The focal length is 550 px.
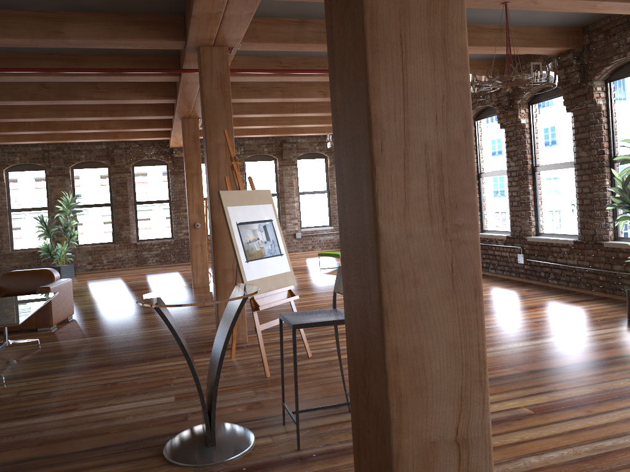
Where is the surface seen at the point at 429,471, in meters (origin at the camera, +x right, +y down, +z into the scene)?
(0.29, 0.66, 1.37)

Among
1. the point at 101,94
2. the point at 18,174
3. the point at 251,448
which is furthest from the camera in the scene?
the point at 18,174

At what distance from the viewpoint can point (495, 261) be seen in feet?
29.6

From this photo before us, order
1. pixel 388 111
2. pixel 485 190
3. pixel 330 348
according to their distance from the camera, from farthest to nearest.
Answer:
pixel 485 190, pixel 330 348, pixel 388 111

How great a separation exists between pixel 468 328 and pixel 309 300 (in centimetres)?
661

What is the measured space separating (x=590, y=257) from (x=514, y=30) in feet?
9.95

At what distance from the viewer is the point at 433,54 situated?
1382 mm

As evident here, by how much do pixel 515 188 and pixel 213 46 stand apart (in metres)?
5.17

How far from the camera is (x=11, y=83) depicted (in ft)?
25.3

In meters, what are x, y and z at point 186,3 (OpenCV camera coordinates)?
(-1.23, -1.98, 5.20)

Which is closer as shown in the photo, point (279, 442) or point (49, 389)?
point (279, 442)

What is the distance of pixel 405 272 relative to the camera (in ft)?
4.46

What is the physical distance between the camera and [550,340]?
5013mm

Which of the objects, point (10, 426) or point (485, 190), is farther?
point (485, 190)

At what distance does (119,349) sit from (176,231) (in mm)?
8913

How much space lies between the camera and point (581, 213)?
7112 mm

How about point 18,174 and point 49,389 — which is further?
point 18,174

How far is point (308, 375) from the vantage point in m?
4.46

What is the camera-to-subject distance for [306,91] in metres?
8.89

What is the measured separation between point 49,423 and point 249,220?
216 cm

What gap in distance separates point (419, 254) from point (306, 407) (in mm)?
2731

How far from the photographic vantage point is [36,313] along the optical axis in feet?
22.7

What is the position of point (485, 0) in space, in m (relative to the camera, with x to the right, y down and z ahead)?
(1.54, -1.89, 4.90)
